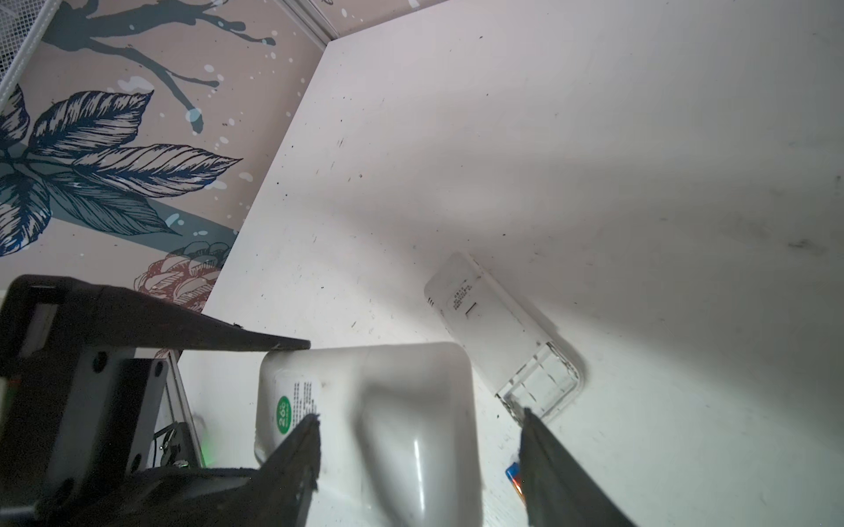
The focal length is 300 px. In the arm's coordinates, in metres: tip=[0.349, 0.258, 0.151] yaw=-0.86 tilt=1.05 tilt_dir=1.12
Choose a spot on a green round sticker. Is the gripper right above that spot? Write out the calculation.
Green round sticker: at (282, 410)
Spot straight below the gripper: (417, 428)
Error right in the image: about -0.077 m
Error up in the image: about 0.006 m
Image right, in the arm's axes = (cos(yaw), sin(yaw)) = (cos(-0.86), sin(-0.86)) = (0.652, -0.758)
Image up, in the arm's axes = (-sin(yaw), cos(yaw)) = (0.758, 0.652)
Move = error right * image right + error up * image up = -0.077 * (0.652, -0.758) + 0.006 * (0.758, 0.652) = (-0.046, 0.062) m
Goal = tip + move = (0.349, 0.258) + (-0.046, 0.062) = (0.303, 0.320) m
Distance to move = sqrt((-0.046)^2 + 0.062^2) = 0.077 m
Lined up (within 0.02 m)? 0.077 >= 0.02, so no
